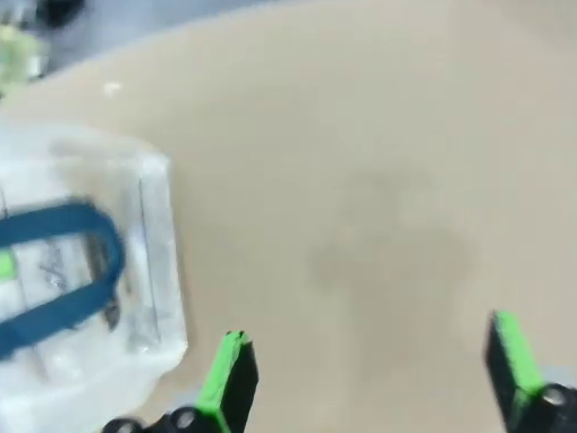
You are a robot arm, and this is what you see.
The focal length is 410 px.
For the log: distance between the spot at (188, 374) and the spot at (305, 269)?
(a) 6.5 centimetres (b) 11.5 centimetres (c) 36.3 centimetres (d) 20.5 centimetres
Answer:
d
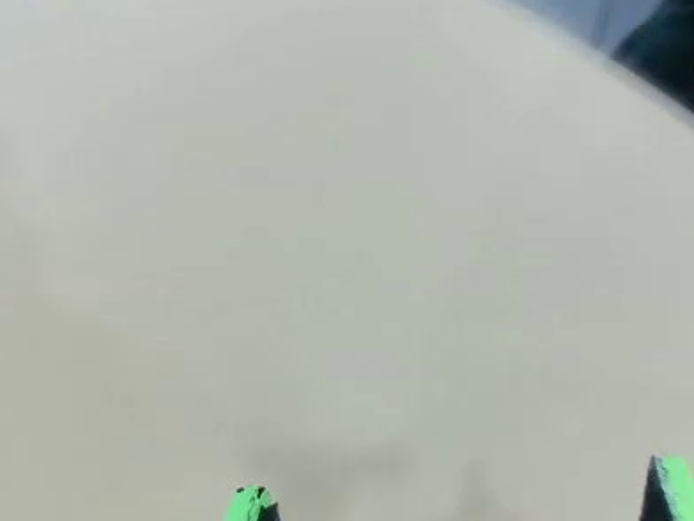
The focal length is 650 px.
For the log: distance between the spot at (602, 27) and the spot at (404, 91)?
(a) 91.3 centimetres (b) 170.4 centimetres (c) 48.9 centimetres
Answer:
b
